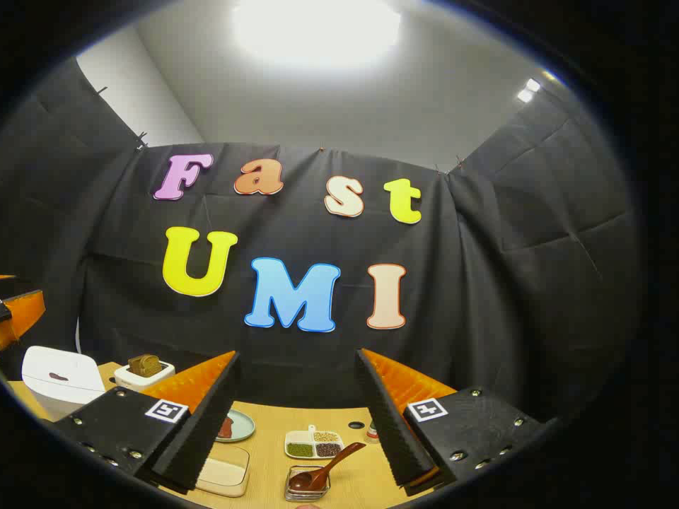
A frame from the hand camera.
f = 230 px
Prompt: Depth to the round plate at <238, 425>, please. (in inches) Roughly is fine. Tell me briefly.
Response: I'd estimate 17 inches.

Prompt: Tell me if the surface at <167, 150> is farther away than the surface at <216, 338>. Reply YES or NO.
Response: YES

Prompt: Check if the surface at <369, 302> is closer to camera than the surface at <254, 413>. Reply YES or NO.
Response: NO

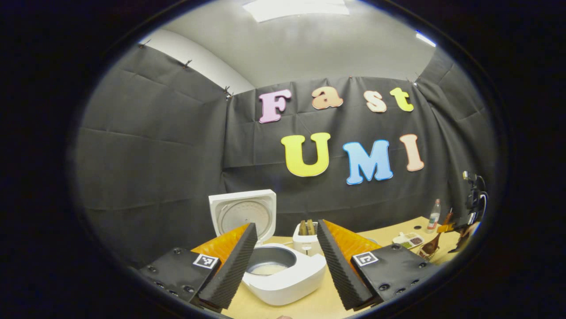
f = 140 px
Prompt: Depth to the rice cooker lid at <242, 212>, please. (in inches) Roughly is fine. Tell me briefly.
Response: I'd estimate 18 inches.

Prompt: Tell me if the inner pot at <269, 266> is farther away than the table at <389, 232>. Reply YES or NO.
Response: NO

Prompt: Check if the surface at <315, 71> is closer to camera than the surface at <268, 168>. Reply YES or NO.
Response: NO

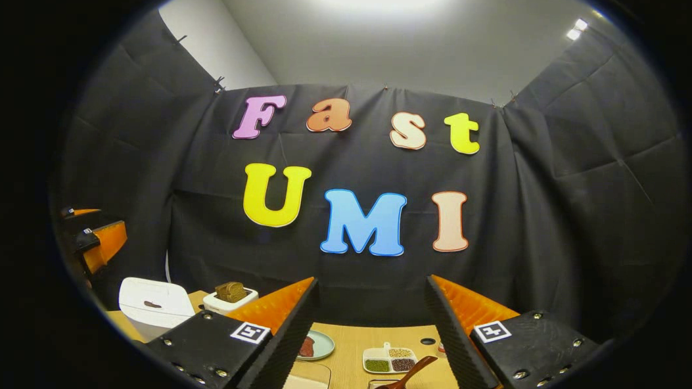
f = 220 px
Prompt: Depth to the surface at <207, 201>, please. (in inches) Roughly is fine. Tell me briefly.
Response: I'd estimate 36 inches.

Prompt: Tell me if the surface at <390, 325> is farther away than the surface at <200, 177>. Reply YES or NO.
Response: NO

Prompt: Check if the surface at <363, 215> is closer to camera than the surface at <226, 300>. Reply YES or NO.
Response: NO

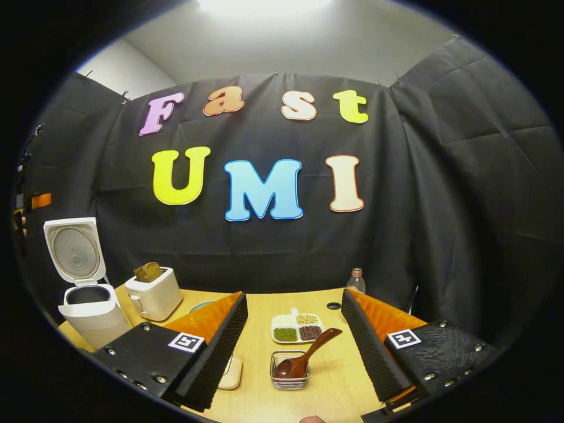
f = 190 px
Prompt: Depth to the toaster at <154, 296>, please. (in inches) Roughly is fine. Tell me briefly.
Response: I'd estimate 18 inches.

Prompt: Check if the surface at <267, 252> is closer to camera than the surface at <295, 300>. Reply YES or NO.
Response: NO

